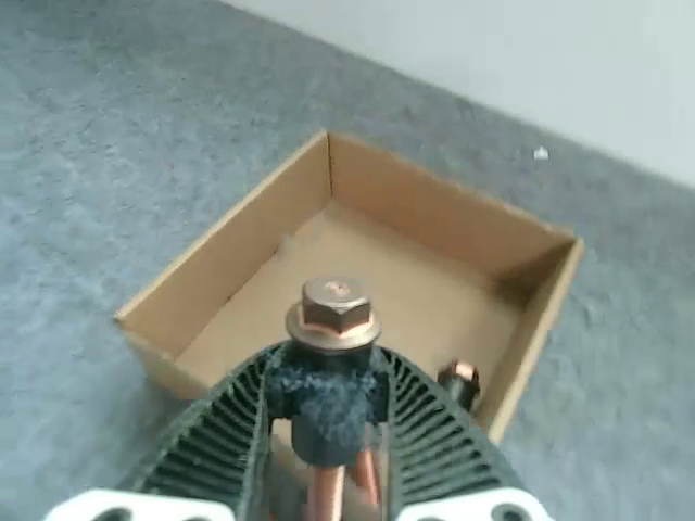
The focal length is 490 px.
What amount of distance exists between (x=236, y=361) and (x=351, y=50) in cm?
31.7

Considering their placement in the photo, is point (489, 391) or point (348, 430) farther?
point (489, 391)

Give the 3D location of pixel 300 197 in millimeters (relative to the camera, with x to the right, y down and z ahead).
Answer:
(-34, -37, 285)

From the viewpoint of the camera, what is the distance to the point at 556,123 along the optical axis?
14.68 inches

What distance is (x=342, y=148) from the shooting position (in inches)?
11.07

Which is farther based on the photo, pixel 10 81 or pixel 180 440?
pixel 10 81

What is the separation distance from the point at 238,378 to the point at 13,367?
0.196m

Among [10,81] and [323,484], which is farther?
[10,81]

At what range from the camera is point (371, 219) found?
308 mm

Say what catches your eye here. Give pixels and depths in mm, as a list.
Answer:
- box [223, 242]: 236 mm
- piece already delivered [458, 376]: 223 mm

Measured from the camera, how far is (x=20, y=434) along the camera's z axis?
21.6 centimetres

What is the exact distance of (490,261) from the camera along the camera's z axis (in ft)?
0.916

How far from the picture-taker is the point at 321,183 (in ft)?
0.979

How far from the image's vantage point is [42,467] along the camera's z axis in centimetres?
20.8

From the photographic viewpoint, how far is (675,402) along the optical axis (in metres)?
0.240

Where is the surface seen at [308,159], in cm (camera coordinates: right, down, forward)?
(-2.8, -5.7, 27.5)

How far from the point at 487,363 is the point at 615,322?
0.262 feet

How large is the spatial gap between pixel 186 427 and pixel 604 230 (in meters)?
0.298
